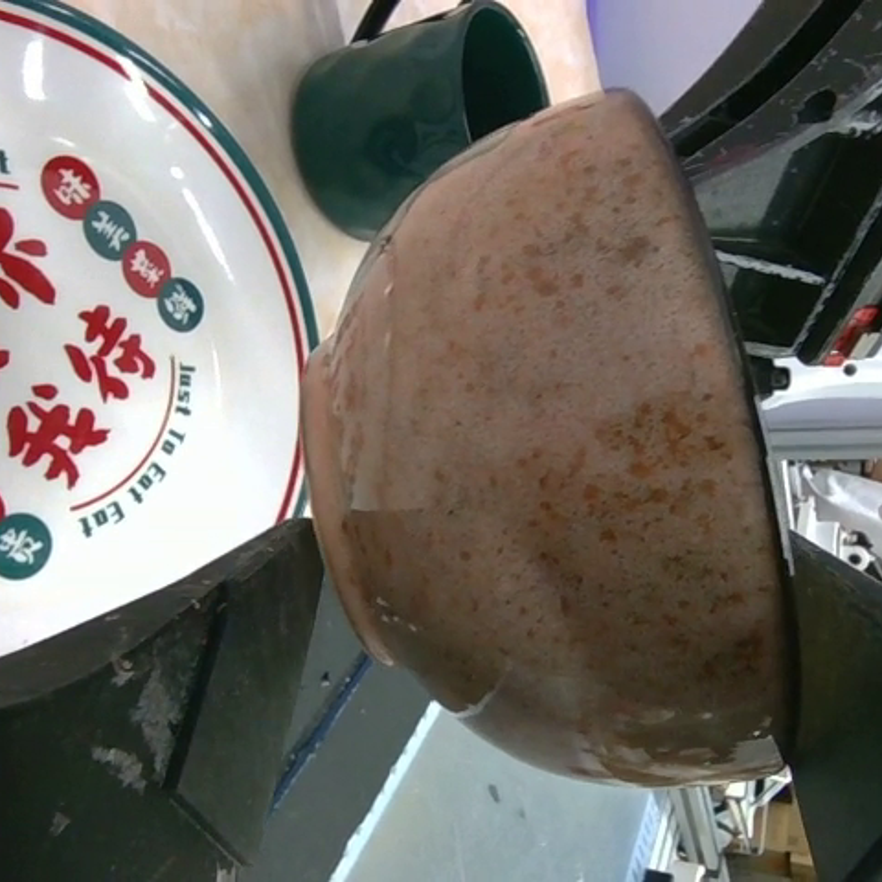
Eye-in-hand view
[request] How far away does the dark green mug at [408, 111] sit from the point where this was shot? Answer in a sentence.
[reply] Its depth is about 300 mm.
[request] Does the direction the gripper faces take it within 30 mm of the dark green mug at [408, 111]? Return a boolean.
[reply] False
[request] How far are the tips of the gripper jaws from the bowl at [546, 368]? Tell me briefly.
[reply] About 55 mm from the bowl at [546, 368].
